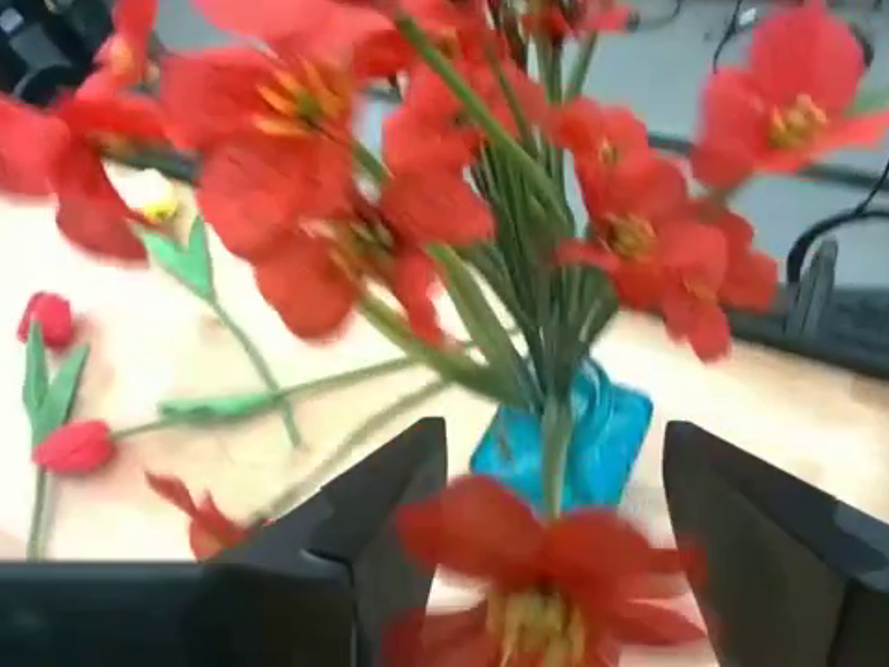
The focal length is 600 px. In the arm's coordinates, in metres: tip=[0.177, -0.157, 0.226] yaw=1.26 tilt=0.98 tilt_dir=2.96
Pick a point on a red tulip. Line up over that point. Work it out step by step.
Red tulip: pixel (78, 447)
Spot straight below the gripper: (617, 638)
Error right in the picture ~ -0.333 m
Error up in the picture ~ 0.114 m
Picture right, in the arm's axes = (cos(yaw), sin(yaw)) = (cos(1.26), sin(1.26)) = (0.306, 0.952)
Picture up, in the arm's axes = (-sin(yaw), cos(yaw)) = (-0.952, 0.306)
Move = error right * picture right + error up * picture up = -0.333 * (0.306, 0.952) + 0.114 * (-0.952, 0.306) = (-0.210, -0.282) m
Goal = tip + move = (0.177, -0.157) + (-0.210, -0.282) = (-0.033, -0.439) m
Distance to move = sqrt((-0.210)**2 + (-0.282)**2) = 0.352 m
Already lined up (within 0.02 m)? 0.352 >= 0.02, so no
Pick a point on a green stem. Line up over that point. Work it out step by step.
Green stem: pixel (217, 308)
Spot straight below the gripper: (617, 638)
Error right in the picture ~ -0.285 m
Error up in the picture ~ 0.238 m
Picture right, in the arm's axes = (cos(yaw), sin(yaw)) = (cos(1.26), sin(1.26)) = (0.306, 0.952)
Picture up, in the arm's axes = (-sin(yaw), cos(yaw)) = (-0.952, 0.306)
Move = error right * picture right + error up * picture up = -0.285 * (0.306, 0.952) + 0.238 * (-0.952, 0.306) = (-0.314, -0.198) m
Goal = tip + move = (0.177, -0.157) + (-0.314, -0.198) = (-0.137, -0.355) m
Distance to move = sqrt((-0.314)**2 + (-0.198)**2) = 0.371 m
Already lined up (within 0.02 m)? 0.371 >= 0.02, so no
